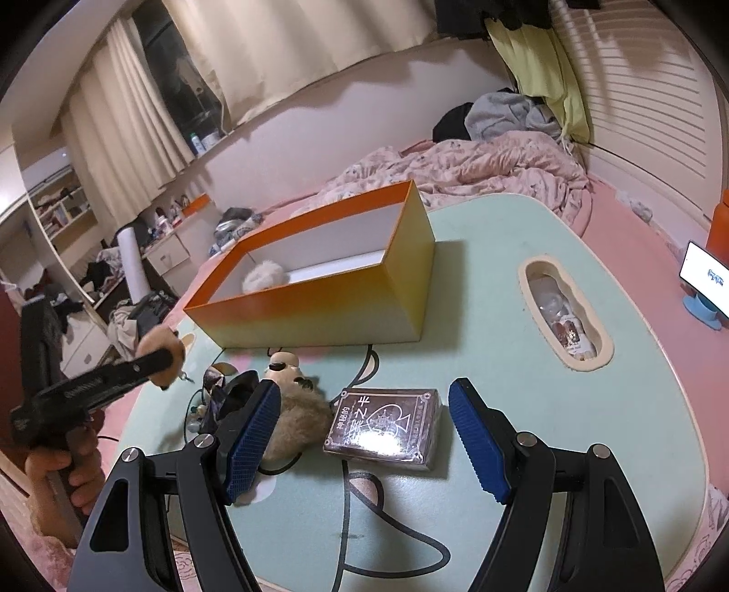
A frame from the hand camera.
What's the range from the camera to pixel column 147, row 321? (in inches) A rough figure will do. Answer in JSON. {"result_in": 55}
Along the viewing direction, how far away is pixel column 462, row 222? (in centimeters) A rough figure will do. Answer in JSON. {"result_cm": 27}
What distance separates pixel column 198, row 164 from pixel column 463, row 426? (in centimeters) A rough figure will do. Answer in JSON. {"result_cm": 192}
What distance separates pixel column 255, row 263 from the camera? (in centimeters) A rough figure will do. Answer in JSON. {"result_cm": 35}
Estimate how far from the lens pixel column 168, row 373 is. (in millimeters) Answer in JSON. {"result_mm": 201}
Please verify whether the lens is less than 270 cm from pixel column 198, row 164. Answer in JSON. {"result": true}
